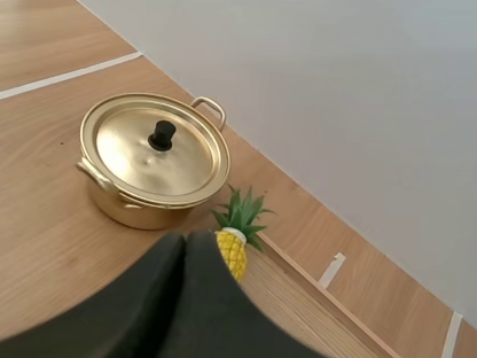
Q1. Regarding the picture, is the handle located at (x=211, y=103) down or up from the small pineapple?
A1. up

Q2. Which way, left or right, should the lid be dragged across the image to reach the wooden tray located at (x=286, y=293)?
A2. right

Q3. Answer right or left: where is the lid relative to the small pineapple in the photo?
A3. left

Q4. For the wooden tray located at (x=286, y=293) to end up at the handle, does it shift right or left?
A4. left

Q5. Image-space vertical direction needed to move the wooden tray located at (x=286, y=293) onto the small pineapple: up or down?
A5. up

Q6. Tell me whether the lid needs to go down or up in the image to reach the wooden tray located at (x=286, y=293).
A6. down

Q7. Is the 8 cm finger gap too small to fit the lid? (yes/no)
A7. Yes

